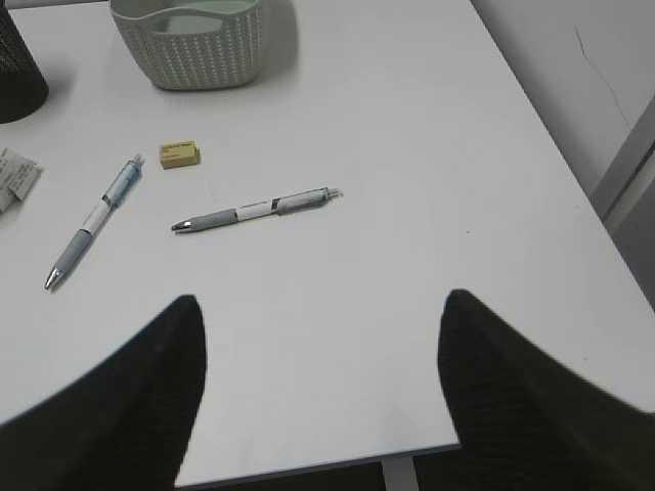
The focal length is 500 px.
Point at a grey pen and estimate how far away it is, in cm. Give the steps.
Pixel: (314, 198)
Edges: (172, 230), (341, 192)
Size in the image = sqrt((341 - 172)^2 + (230 - 192)^2) = 173 px
Physical size ≈ 14.7 cm
Distance from the camera = focal length * physical size / size in the image = 500 * 14.7 / 173 = 42.5 cm
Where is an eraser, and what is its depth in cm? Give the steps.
Pixel: (180, 153)
Edges: (159, 158), (198, 151)
Size in the image = sqrt((198 - 159)^2 + (158 - 151)^2) = 40 px
Physical size ≈ 3.5 cm
Distance from the camera = focal length * physical size / size in the image = 500 * 3.5 / 40 = 43.8 cm
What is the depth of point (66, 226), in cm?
42.4
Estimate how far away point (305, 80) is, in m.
0.541
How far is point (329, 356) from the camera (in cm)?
35.2
